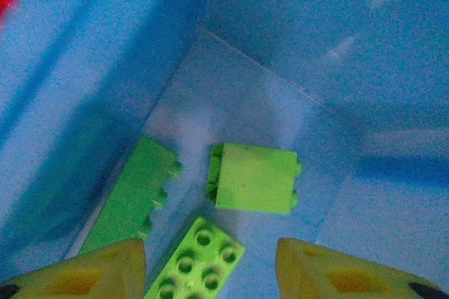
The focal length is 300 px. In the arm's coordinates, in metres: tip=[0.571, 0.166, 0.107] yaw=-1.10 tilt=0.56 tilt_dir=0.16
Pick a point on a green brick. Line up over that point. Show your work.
Green brick: at (138, 192)
Going straight down, the gripper lands at: (185, 215)
Gap right in the image ≈ -0.024 m
Gap up in the image ≈ 0.014 m
Image right, in the arm's axes = (cos(yaw), sin(yaw)) = (cos(-1.10), sin(-1.10)) = (0.454, -0.891)
Image up, in the arm's axes = (-sin(yaw), cos(yaw)) = (0.891, 0.454)
Move = gap right * image right + gap up * image up = -0.024 * (0.454, -0.891) + 0.014 * (0.891, 0.454) = (0.002, 0.028) m
Goal = tip + move = (0.571, 0.166) + (0.002, 0.028) = (0.573, 0.194) m
Length of the move = sqrt(0.002^2 + 0.028^2) = 0.028 m
Lined up to begin with (within 0.02 m)? 0.028 >= 0.02, so no
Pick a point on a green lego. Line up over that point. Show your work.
Green lego: at (207, 255)
Going straight down, the gripper lands at: (185, 215)
Gap right in the image ≈ 0.010 m
Gap up in the image ≈ -0.020 m
Image right, in the arm's axes = (cos(yaw), sin(yaw)) = (cos(-1.10), sin(-1.10)) = (0.454, -0.891)
Image up, in the arm's axes = (-sin(yaw), cos(yaw)) = (0.891, 0.454)
Move = gap right * image right + gap up * image up = 0.010 * (0.454, -0.891) + (-0.020) * (0.891, 0.454) = (-0.013, -0.018) m
Goal = tip + move = (0.571, 0.166) + (-0.013, -0.018) = (0.558, 0.148) m
Length of the move = sqrt((-0.013)^2 + (-0.018)^2) = 0.022 m
Lined up to begin with (within 0.02 m)? 0.022 >= 0.02, so no
